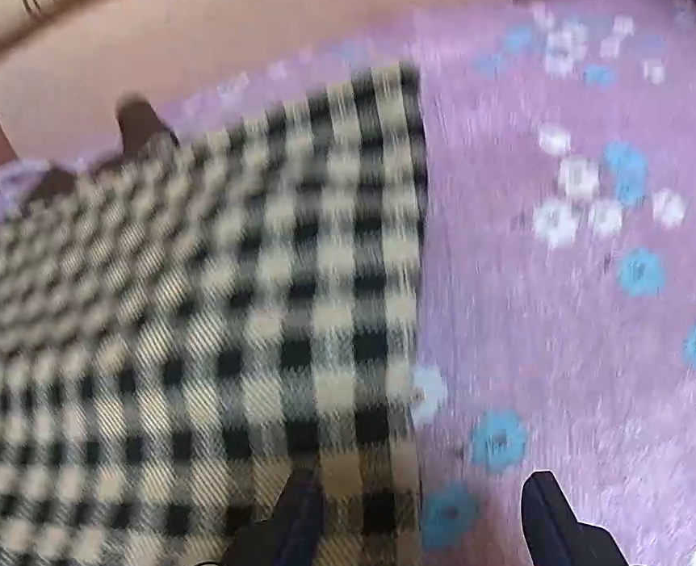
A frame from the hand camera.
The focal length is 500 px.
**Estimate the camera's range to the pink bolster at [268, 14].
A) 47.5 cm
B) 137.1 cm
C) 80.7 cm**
A

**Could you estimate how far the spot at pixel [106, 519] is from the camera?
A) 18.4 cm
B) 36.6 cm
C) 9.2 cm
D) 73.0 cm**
A

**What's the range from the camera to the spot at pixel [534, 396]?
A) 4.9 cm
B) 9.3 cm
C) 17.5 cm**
C

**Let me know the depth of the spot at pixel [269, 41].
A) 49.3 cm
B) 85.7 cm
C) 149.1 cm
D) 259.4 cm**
A

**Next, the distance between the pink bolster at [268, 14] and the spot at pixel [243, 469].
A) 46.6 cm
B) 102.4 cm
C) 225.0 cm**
A

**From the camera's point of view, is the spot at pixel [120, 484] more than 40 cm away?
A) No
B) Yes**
A

